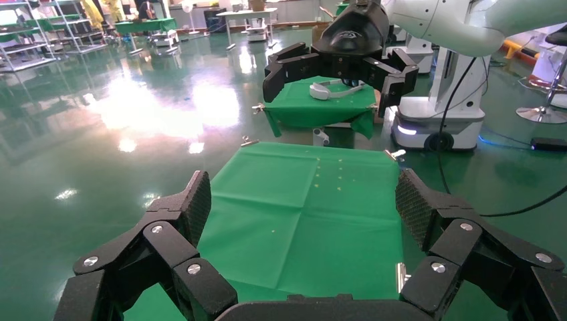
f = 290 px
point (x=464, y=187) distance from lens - 1.522 meters
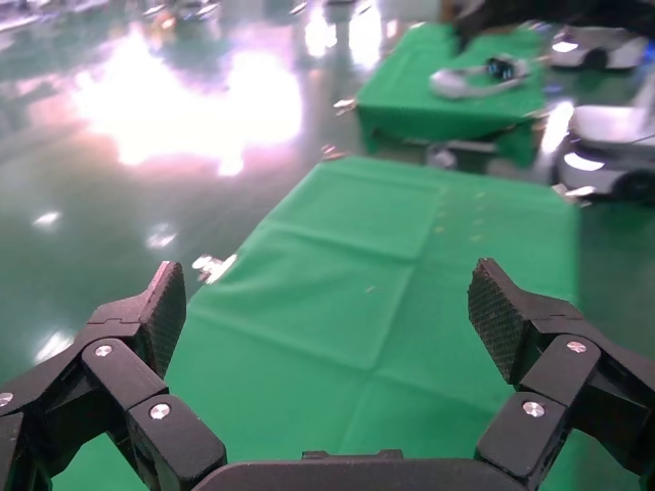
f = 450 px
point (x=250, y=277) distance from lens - 0.745 meters
